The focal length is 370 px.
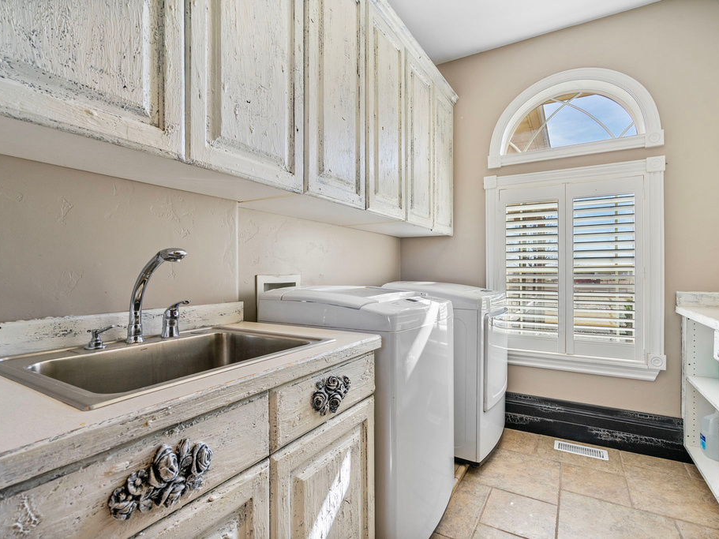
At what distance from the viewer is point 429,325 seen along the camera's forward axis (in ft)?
4.87

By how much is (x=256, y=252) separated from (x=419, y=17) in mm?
1866

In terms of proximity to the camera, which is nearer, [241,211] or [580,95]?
[241,211]

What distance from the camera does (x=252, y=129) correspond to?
1.15m

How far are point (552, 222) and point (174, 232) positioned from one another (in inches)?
89.8

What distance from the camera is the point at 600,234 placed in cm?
234

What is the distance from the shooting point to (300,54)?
1.32 metres

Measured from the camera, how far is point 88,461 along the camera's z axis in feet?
1.83

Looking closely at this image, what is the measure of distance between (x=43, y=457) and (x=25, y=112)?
24.4 inches

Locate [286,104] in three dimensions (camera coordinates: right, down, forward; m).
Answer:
(-0.24, -0.56, 1.27)

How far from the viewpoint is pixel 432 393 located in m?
1.51

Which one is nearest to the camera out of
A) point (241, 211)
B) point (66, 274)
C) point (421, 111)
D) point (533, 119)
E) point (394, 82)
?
point (66, 274)

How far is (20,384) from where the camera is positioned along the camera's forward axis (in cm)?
75

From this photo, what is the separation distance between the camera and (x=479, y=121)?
9.15 ft

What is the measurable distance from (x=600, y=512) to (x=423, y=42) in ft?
9.78

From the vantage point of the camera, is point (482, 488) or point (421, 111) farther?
point (421, 111)

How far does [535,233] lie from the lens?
2.54m

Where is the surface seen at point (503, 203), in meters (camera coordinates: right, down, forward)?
(1.05, -0.48, 2.67)

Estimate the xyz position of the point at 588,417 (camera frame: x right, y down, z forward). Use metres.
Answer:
(1.50, 0.97, 2.40)

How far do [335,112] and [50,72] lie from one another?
939 mm

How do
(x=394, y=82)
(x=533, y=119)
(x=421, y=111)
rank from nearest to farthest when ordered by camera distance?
(x=394, y=82), (x=421, y=111), (x=533, y=119)

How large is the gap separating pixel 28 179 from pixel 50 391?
2.14 feet
